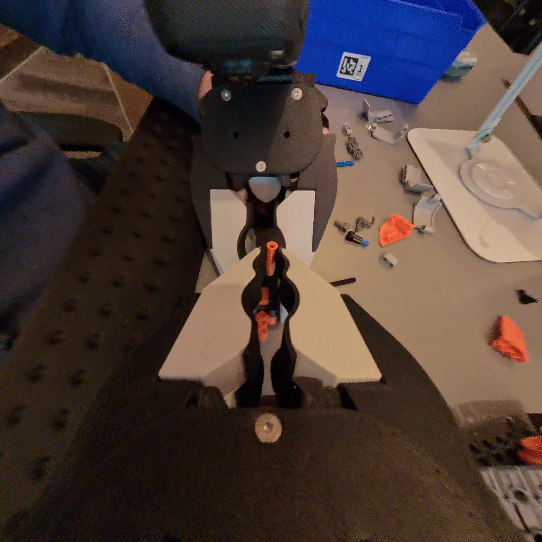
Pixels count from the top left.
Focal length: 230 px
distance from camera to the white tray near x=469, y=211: 0.28 meters
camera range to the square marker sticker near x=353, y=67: 0.34 meters
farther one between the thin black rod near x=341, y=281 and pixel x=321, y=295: The thin black rod near x=341, y=281
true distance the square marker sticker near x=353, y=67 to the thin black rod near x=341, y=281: 0.34 meters
